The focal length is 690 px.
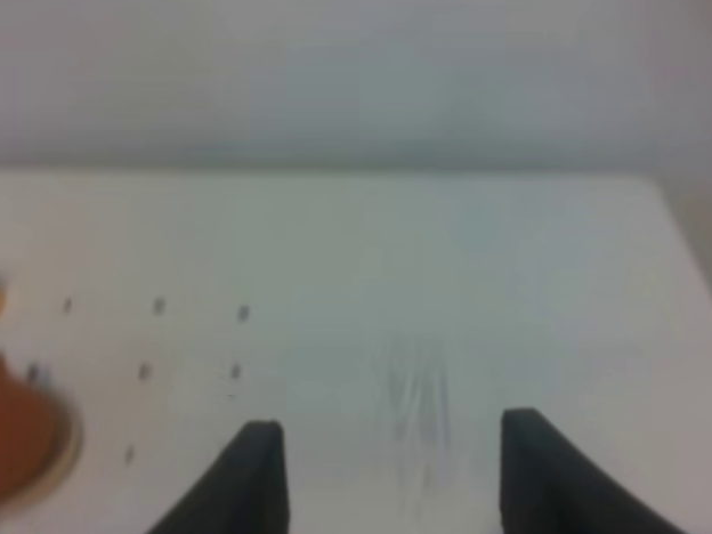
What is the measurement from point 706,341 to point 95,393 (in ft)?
1.60

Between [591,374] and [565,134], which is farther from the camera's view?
[565,134]

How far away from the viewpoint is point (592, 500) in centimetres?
8.5

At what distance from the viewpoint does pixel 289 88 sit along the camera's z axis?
27.49 inches

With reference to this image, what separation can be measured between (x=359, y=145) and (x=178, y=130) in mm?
193

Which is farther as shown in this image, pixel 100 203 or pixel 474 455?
pixel 100 203

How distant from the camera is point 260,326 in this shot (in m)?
0.58

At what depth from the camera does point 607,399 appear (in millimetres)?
531

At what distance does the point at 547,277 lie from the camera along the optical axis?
62.1 cm

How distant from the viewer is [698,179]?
2.587ft

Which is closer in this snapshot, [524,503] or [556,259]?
[524,503]

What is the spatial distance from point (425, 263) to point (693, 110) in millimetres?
334

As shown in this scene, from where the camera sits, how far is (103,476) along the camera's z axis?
485 mm

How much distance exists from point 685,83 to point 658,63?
1.63 inches

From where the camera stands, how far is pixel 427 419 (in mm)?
518

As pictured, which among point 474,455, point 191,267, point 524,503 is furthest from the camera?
point 191,267

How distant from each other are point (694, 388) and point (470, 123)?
34.0cm

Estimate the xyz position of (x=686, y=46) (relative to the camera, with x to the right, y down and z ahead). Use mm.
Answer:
(313, -209, 662)

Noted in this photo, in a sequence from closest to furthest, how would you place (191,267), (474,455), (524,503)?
1. (524,503)
2. (474,455)
3. (191,267)

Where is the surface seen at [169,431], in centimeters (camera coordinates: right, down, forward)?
(-13.6, 12.0, 51.0)

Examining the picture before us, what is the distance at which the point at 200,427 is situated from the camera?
1.680 ft

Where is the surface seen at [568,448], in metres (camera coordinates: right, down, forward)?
(0.030, 0.025, 0.097)

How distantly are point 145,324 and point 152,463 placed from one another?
0.428ft
